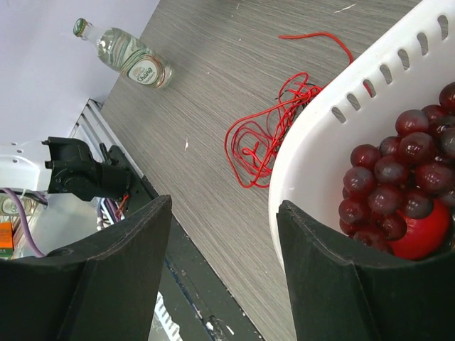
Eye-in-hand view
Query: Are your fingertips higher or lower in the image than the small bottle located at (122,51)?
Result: In the image, the fingertips appear lower than the small bottle located at (122,51).
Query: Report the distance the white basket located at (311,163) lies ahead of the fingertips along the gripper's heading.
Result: The white basket located at (311,163) is 4.2 cm ahead.
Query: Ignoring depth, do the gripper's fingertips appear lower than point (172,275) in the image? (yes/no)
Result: No.
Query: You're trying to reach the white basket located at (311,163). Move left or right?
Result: right
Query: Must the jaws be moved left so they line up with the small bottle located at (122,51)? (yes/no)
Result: Yes
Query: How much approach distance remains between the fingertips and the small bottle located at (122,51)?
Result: 34.9 cm.
